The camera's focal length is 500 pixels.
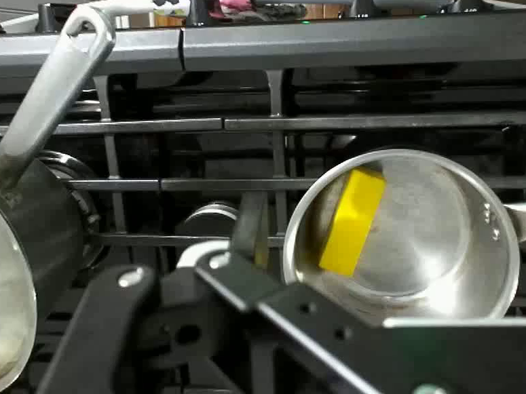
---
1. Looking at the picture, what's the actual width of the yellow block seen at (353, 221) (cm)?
3.0 cm
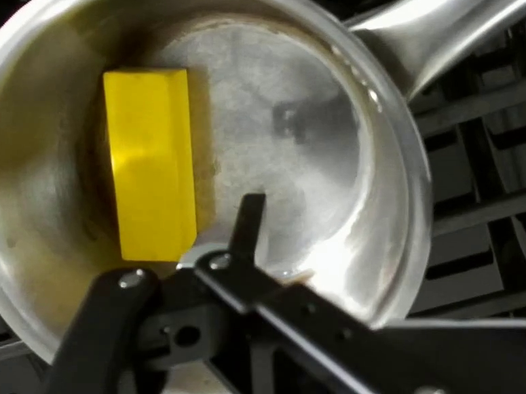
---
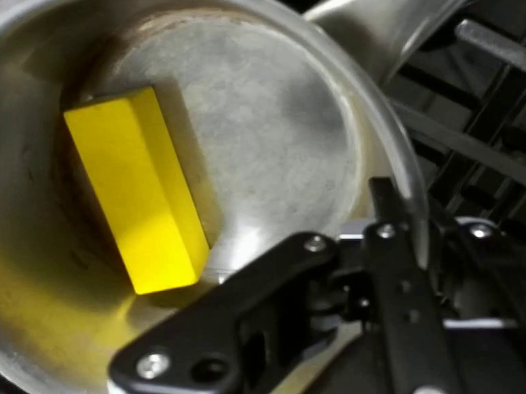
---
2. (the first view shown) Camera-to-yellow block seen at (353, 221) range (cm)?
37.9 cm
